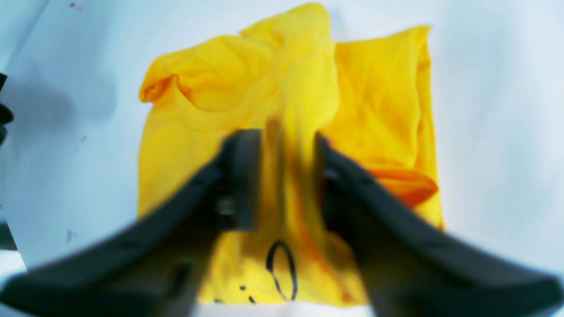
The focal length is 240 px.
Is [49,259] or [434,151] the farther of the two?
[49,259]

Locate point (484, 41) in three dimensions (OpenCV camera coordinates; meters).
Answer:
(0.142, -0.083, 0.168)

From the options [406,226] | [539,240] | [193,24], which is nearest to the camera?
[406,226]

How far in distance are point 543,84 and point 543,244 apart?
98mm

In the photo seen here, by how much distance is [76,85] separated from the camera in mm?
352

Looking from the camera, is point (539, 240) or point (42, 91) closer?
point (539, 240)

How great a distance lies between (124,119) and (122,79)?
0.062 m

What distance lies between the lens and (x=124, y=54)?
325 mm

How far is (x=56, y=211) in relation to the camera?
0.992ft

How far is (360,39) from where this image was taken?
202 millimetres

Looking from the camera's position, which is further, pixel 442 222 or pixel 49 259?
pixel 49 259

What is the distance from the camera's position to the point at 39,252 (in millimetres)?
297

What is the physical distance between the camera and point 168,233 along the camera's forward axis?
6.2 centimetres

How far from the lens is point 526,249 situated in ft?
0.444

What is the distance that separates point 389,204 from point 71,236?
1.178 feet

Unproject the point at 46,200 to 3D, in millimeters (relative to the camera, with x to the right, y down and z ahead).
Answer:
(-312, 55, 315)

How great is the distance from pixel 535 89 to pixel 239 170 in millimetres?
193

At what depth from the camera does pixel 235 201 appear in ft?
0.300

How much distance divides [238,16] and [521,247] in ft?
0.991

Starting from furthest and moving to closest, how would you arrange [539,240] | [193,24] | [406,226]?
[193,24], [539,240], [406,226]

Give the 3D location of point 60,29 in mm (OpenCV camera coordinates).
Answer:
(-391, -227, 417)

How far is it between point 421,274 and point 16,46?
0.748 metres

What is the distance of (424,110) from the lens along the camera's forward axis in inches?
6.53
